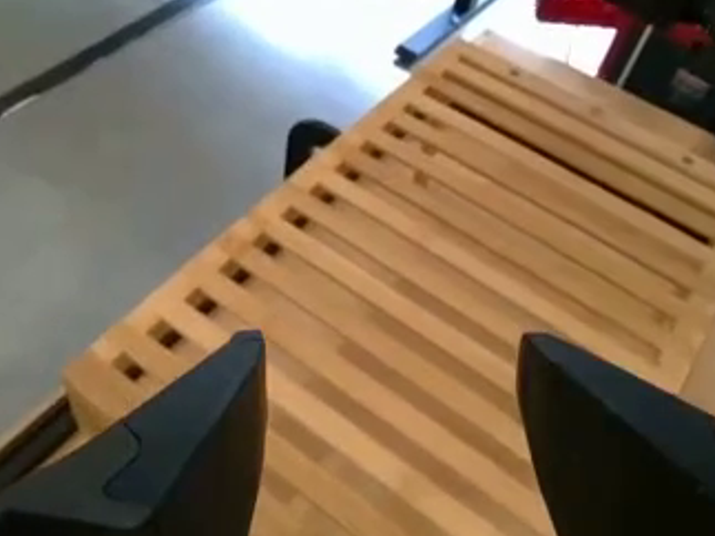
Measured from the camera, point [43, 415] is 0.49 m away.
Measured from the camera, point [129, 98] is 2.01 m away.
Measured from the camera, point [158, 255] is 1.69 m away.
Measured from the camera, point [658, 196] is 0.49 m away.
Measured from the camera, point [60, 328] is 1.53 m away.
Measured from the camera, point [284, 395] is 0.36 m away.
The distance from the camera to point [364, 12] is 2.45 m.
The direct distance between point [129, 98] and point [284, 395] works out to 1.85 m.
